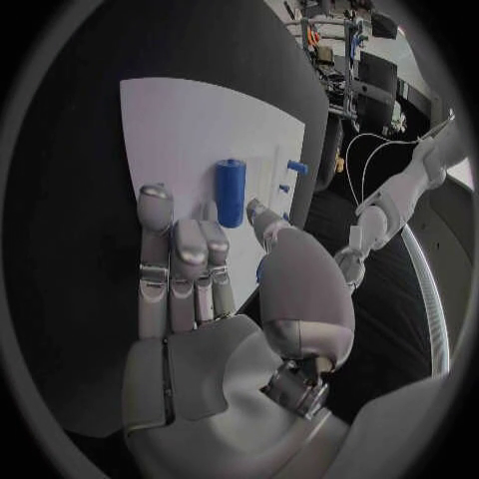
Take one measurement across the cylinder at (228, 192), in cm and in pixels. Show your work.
Real size ≈ 3.2 cm
Endpoints: (215, 192), (245, 194)
Apparent size = √((245 − 215)² + (194 − 192)²) = 30 px
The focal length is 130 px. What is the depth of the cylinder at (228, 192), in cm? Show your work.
Distance = focal length × real size / apparent size = 130 × 3.2 / 30 = 13.9 cm
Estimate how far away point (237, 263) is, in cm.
25.6
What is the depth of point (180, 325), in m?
0.085
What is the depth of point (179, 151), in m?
0.105
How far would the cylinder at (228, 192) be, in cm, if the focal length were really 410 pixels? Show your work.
Distance = focal length × real size / apparent size = 410 × 3.2 / 30 = 43.7 cm
